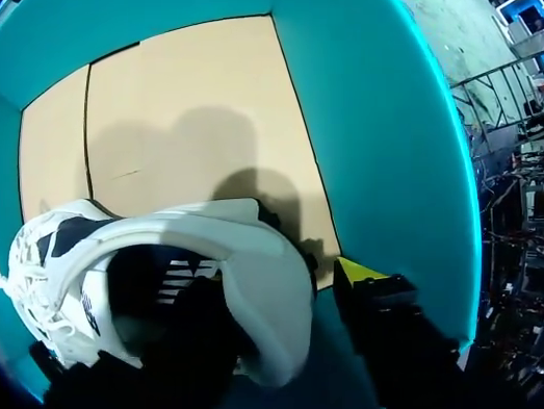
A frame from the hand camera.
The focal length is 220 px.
Say the depth of the surface at <259, 137>. Measure in inches.
=> The distance from the camera to the surface at <259, 137> comes out to 6.9 in.
Relative to the surface at <385, 188>, how far back does the surface at <286, 126> sit (inches)?
=> From the camera, the surface at <286, 126> is more distant than the surface at <385, 188> by 2.9 in.
From this vantage point, how far off is the surface at <329, 306> (inches)?
=> From where the picture was taken, the surface at <329, 306> is about 6.3 in away.
Along the viewing direction, how far away is the surface at <126, 165> (inches)?
=> The surface at <126, 165> is at a depth of 6.2 in.
Estimate how far from the lens the surface at <226, 179> is. Measure in inches.
=> The camera sees the surface at <226, 179> at a depth of 6.8 in.
Estimate the camera's range to the surface at <250, 181>. Measure in inches.
=> Seen from the camera, the surface at <250, 181> lies at a depth of 6.9 in.
Measure how far the surface at <286, 126> and the surface at <259, 137> are from each other. Measure in inches.
=> In the real scene, the surface at <286, 126> and the surface at <259, 137> are separated by 1.0 in, point to point.
